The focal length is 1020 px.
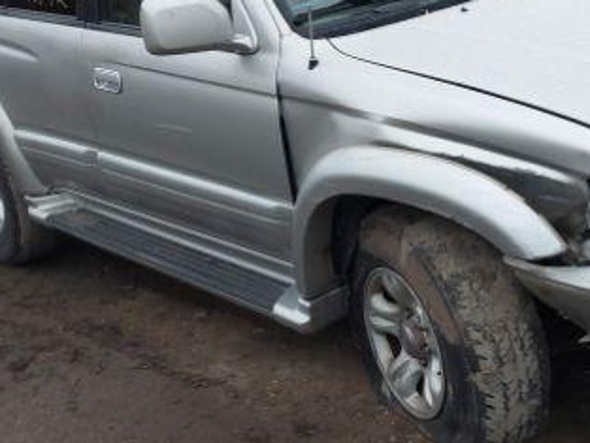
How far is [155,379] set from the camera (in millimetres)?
4318

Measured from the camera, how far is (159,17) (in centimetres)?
333

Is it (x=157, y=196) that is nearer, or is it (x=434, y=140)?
(x=434, y=140)

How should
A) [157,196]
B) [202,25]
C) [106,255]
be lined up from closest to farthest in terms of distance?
[202,25] → [157,196] → [106,255]

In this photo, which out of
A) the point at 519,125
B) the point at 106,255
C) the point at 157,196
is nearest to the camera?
the point at 519,125

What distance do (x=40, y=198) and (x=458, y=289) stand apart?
271 centimetres

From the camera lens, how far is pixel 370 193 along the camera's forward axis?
3.16m

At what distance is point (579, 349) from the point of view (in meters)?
3.60

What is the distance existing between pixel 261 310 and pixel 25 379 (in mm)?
1302

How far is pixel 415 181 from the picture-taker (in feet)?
9.77

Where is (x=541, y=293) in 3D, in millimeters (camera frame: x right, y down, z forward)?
(690, 201, 2812)

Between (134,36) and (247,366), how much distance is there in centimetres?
142

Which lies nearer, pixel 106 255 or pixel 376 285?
pixel 376 285

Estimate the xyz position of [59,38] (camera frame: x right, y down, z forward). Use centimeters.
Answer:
(-100, -78, 446)

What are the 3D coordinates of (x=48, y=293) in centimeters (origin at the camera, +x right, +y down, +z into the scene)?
(-126, 37, 538)

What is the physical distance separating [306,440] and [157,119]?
53.5 inches

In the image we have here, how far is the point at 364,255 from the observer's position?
11.1ft

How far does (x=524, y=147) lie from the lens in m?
2.77

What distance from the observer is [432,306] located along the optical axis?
10.3 ft

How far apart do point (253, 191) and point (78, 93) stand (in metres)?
1.11

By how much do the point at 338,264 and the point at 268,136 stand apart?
0.52 metres

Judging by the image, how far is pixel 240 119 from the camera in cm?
366
